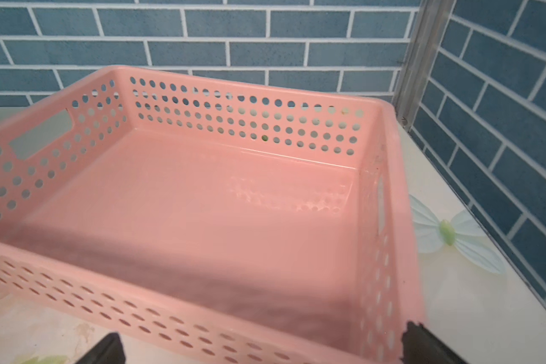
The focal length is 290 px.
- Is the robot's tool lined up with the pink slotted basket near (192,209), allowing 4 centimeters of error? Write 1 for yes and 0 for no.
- 0
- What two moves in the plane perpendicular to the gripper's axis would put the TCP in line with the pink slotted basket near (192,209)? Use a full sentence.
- To center the pink slotted basket near (192,209) on the tool axis, the gripper moves 0.068 meters left and 0.070 meters down.
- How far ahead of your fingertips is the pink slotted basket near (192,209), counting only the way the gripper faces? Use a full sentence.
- The approach depth from the fingertips to the pink slotted basket near (192,209) is about 0.185 meters.
